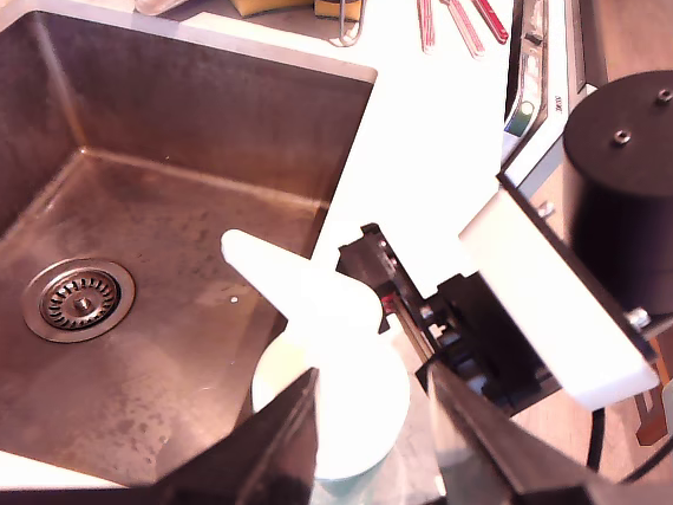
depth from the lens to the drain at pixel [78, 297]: 60.9 centimeters
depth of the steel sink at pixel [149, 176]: 73.9 centimeters
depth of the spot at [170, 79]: 64.1 centimeters
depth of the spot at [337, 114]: 61.3 centimeters
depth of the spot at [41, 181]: 69.4 centimeters
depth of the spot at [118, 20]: 60.4 centimeters
